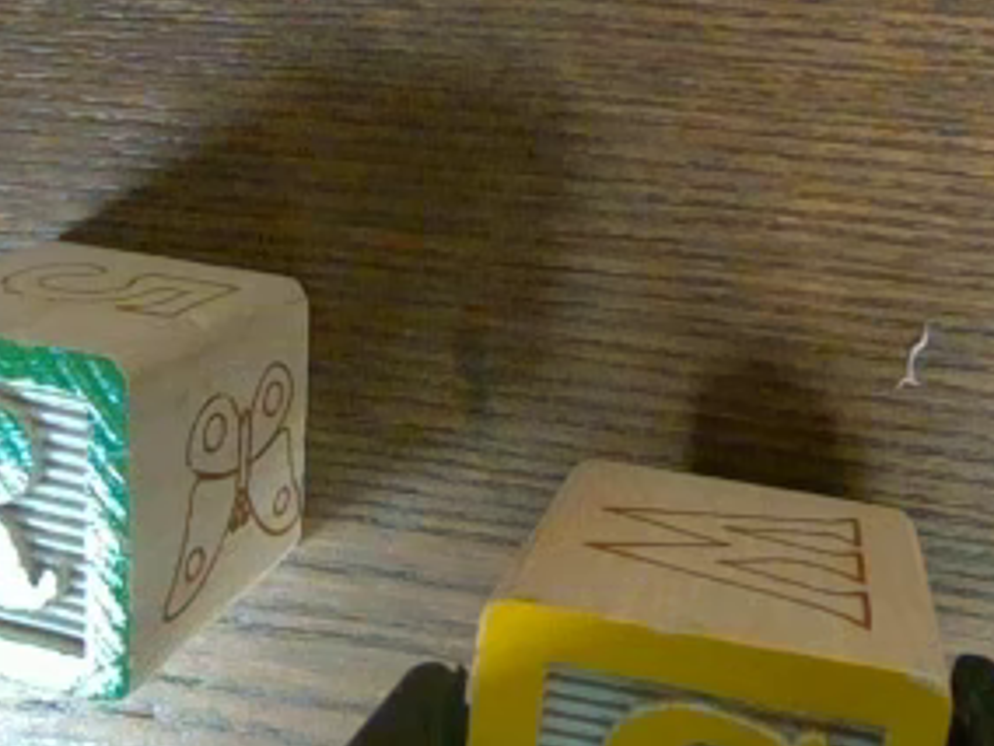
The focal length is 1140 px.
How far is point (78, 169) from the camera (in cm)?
11.7
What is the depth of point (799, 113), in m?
0.102
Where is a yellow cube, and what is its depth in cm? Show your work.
Pixel: (705, 684)
Edge pixels: (475, 700), (942, 739)
Span in the image = sqrt((942 - 475)^2 + (739 - 700)^2) = 469 px
Physical span: about 3.0 cm
Depth = focal length * physical span / span in the image = 1140 * 3.0 / 469 = 7.3 cm
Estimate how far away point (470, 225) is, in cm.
11.0
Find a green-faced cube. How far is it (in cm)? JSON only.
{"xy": [54, 394], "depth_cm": 8.8}
